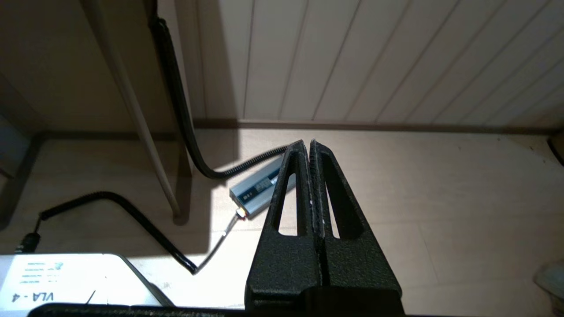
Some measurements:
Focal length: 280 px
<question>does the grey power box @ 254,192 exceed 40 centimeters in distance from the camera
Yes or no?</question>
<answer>yes</answer>
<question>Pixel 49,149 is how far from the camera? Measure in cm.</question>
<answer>approximately 87.2 centimeters</answer>
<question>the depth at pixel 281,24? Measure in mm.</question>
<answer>approximately 691 millimeters</answer>
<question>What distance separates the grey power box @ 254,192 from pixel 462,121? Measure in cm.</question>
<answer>approximately 90.2 centimeters</answer>
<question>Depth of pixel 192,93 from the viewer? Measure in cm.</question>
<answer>approximately 87.8 centimeters</answer>
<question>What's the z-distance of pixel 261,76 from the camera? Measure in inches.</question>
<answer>approximately 33.1 inches</answer>
